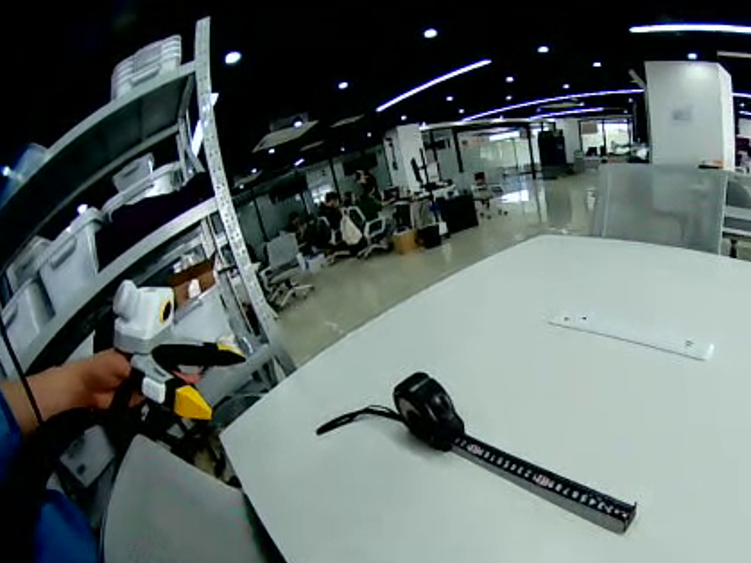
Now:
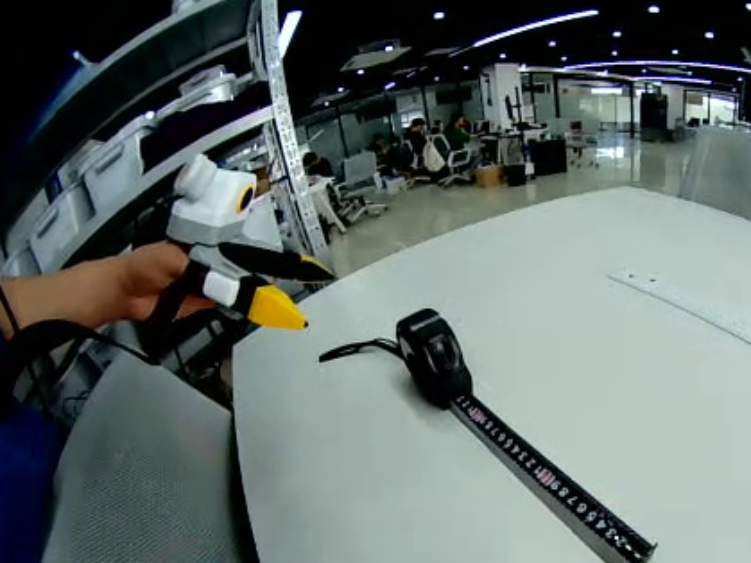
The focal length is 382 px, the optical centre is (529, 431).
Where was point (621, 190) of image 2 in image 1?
[539, 240]
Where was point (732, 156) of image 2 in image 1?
[632, 181]
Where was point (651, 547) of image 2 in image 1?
[633, 507]
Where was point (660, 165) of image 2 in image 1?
[565, 201]
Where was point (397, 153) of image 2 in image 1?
[314, 230]
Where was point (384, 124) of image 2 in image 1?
[297, 202]
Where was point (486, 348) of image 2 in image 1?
[464, 398]
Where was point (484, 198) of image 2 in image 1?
[403, 264]
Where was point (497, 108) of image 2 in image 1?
[403, 171]
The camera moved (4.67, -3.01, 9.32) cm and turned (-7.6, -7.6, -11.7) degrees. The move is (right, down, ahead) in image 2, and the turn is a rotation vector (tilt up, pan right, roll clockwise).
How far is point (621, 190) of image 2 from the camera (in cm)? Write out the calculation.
Same point in image 1: (539, 240)
Lens distortion: too large to triangulate
Depth by eye ≈ 95.3 cm
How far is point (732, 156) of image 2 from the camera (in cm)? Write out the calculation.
Same point in image 1: (632, 181)
Lens distortion: too large to triangulate
Depth by eye ≈ 75.4 cm
